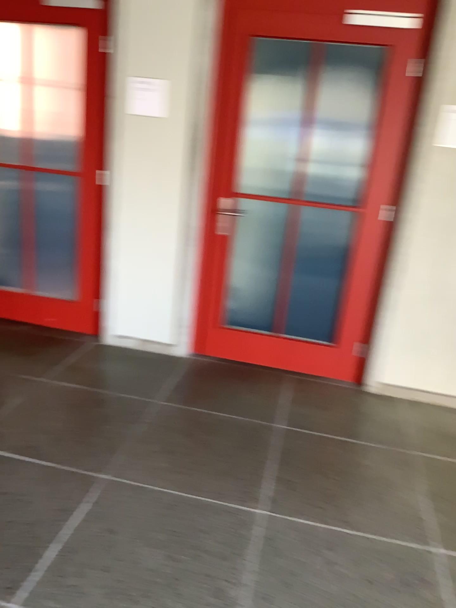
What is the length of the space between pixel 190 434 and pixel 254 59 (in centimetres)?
248

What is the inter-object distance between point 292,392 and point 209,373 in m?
0.54

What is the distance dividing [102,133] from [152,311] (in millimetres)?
1184

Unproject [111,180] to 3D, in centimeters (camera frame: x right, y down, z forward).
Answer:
(-75, -78, 327)

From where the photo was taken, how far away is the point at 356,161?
2.97 metres

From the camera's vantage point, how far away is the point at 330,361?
3309 millimetres

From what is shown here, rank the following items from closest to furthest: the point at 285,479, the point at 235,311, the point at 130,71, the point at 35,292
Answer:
the point at 285,479
the point at 130,71
the point at 35,292
the point at 235,311

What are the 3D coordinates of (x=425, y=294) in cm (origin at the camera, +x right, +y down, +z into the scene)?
(115, -5, 300)

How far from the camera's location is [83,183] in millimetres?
3320

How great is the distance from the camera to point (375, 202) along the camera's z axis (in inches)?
117

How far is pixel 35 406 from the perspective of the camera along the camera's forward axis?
265 centimetres

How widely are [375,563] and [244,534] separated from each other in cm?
49

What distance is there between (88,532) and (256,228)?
2711mm

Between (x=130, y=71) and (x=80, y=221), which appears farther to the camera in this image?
(x=80, y=221)

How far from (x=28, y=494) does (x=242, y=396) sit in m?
1.31

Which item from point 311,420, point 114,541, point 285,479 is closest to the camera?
point 114,541

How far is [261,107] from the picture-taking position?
376cm

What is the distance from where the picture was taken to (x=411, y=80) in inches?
109

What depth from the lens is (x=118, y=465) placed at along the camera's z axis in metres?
2.26

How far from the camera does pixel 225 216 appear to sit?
10.5ft

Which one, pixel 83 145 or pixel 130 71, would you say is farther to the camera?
pixel 83 145

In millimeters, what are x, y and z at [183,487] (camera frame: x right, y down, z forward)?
(-196, 786, 2172)
